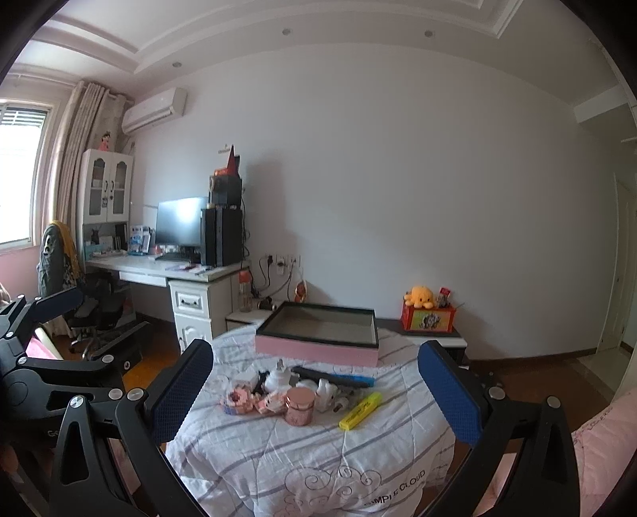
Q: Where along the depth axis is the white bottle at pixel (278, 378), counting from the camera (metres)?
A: about 0.395 m
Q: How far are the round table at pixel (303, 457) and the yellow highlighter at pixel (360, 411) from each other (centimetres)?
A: about 12.9 cm
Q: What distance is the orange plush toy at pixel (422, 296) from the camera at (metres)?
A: about 1.375 m
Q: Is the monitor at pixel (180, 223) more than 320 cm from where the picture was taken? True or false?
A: false
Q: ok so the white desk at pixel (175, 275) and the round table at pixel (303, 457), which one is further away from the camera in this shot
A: the white desk
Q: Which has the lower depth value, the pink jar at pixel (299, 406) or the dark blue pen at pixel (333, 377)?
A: the pink jar
